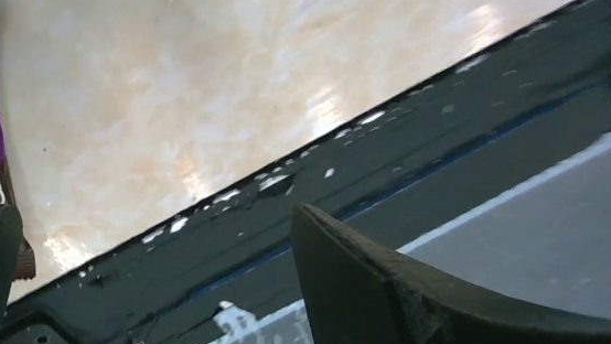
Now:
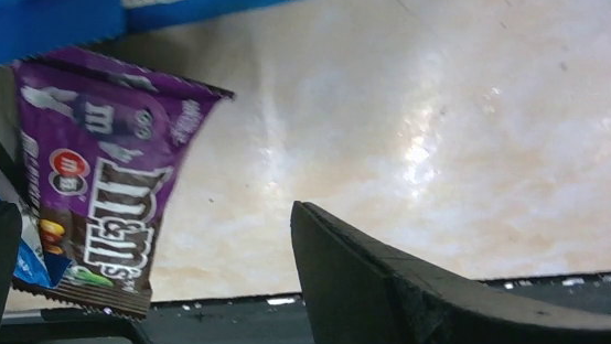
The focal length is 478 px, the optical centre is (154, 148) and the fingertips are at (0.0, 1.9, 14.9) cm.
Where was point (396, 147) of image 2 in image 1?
[147, 57]
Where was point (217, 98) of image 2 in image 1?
out of view
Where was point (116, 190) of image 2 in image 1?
out of view
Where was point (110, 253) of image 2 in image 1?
out of view
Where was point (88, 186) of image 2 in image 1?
out of view
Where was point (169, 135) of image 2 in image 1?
out of view
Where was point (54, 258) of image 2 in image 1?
out of view
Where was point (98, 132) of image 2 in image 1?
out of view
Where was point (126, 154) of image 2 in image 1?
out of view
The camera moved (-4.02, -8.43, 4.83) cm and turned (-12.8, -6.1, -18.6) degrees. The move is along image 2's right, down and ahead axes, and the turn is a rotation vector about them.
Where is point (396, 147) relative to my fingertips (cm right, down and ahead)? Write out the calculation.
In image 1: (147, 57)
Lens distortion: small
Corrected for the turn = (147, 57) rotated by (12.8, 6.1, 18.6) degrees = (249, -49)
Disparity in y = -49 - 147 = -196 px
Pixels from centre = -49 - 148 = -197 px
Depth = (focal length * move down - pixels from centre * move ahead) / disparity = (478 * (-8.43) - (-197) * 4.83) / (-196) = (-4029.54 - (-951.51)) / (-196) = -3078.03 / (-196) = 15.7 cm
Right of the camera = (x - centre x) * depth / focal length = (396 - 154) * 15.7 / 478 = 7.9 cm
Down from the camera = (y - centre y) * depth / focal length = (147 - 148) * 15.7 / 478 = 0.0 cm
From the fingertips = (right, down, depth) - fingertips = (7.9, 0.0, 15.7) - (0.0, 1.9, 14.9) = (7.9, -1.9, 0.8) cm
Between the fingers? no
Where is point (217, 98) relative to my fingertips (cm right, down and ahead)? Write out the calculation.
In image 1: out of view, so can't triangulate
Depth ~ 12.9 cm
Right of the camera = (x - centre x) * depth / focal length = (217 - 154) * 12.9 / 478 = 1.7 cm
Down from the camera = (y - centre y) * depth / focal length = (98 - 148) * 12.9 / 478 = -1.3 cm
From the fingertips = (right, down, depth) - fingertips = (1.7, -1.3, 12.9) - (0.0, 1.9, 14.9) = (1.7, -3.2, -2.0) cm
Between the fingers? no
